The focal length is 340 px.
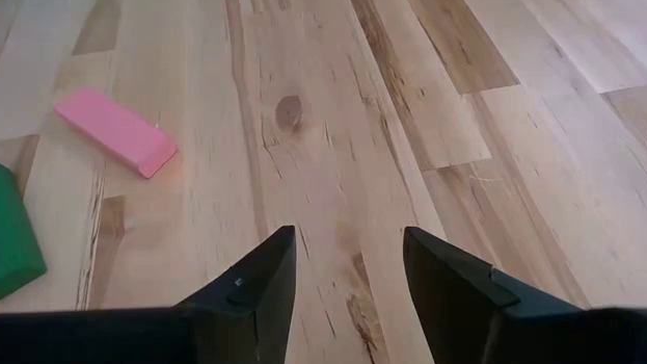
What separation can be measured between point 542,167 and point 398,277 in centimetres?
10.6

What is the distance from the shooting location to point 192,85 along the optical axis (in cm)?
22.6

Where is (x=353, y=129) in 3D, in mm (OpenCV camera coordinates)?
(18, -32, 204)

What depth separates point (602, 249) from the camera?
0.538ft

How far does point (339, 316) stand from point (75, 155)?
0.179 m

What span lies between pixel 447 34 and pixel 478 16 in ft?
0.115

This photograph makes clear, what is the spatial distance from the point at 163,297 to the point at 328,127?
0.127m

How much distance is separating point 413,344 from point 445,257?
0.083 m

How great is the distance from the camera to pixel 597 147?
0.635ft

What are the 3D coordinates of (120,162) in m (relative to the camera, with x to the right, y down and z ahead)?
(-0.118, -0.011, 0.197)

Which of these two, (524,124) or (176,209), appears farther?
(524,124)

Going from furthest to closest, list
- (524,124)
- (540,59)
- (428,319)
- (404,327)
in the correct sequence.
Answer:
(540,59)
(524,124)
(404,327)
(428,319)

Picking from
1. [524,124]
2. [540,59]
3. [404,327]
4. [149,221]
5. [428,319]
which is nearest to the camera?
[428,319]

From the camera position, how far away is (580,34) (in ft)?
0.792

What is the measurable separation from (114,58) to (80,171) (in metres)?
0.095

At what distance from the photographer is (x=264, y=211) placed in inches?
7.05

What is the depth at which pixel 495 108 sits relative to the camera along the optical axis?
0.209 meters

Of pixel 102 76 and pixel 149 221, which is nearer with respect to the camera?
pixel 149 221

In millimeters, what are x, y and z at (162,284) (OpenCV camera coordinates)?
(-77, 49, 162)

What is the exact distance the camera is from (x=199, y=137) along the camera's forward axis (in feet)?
0.669

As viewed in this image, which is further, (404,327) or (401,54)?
(401,54)

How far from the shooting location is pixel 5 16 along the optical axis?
268 millimetres

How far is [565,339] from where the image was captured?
0.046 m
